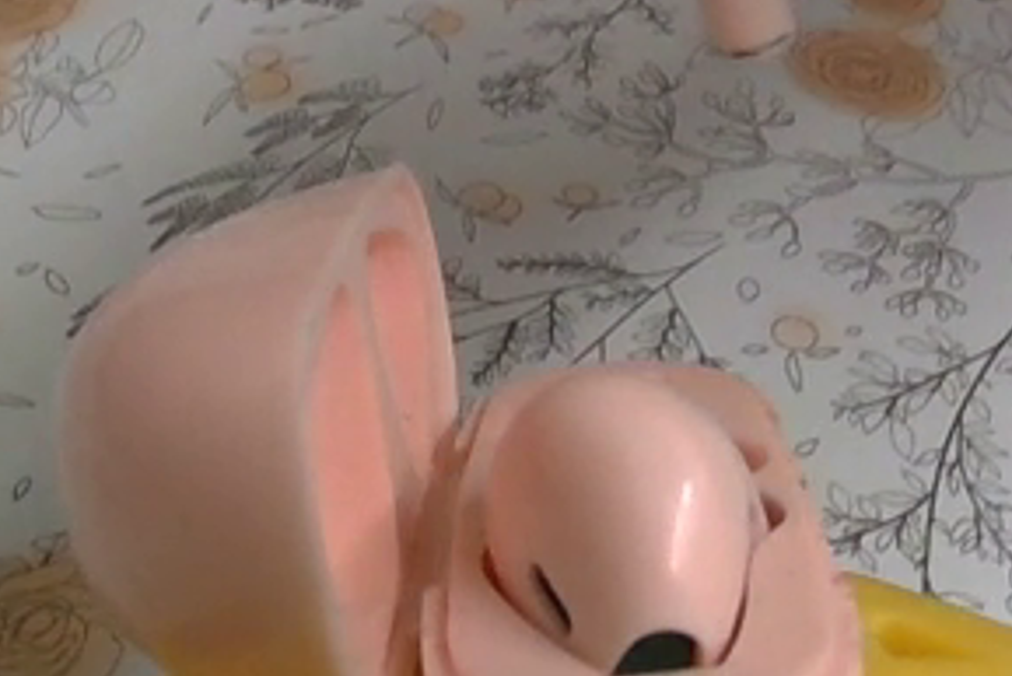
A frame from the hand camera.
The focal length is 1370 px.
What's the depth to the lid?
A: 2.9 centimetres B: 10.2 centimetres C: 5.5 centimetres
C

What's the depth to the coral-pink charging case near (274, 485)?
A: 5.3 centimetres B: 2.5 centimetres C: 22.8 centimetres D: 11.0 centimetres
A

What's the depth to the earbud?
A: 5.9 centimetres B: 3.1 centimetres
A

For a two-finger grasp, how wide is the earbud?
1.2 centimetres

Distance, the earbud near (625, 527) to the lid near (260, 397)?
1.6 centimetres

